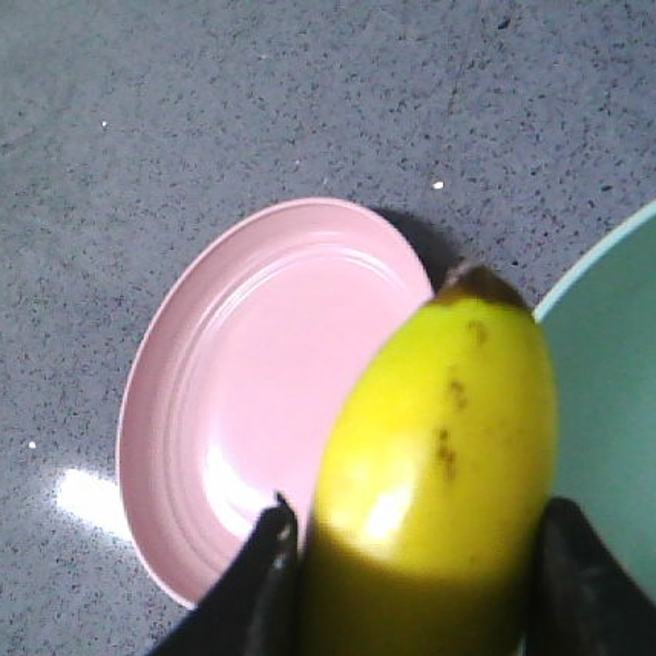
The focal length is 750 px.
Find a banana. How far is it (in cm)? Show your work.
Position in the image: (434, 483)
Endpoints: (317, 487), (535, 530)
Apparent size = √((535 - 317)² + (530 - 487)²) = 222 px
True size ≈ 3.0 cm
Distance from the camera = focal length · true size / apparent size = 750 · 3.0 / 222 = 10.1 cm
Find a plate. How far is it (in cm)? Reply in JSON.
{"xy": [256, 345], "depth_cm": 39.0}
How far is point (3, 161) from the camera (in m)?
0.65
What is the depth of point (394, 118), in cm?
39.3
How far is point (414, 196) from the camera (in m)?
0.37
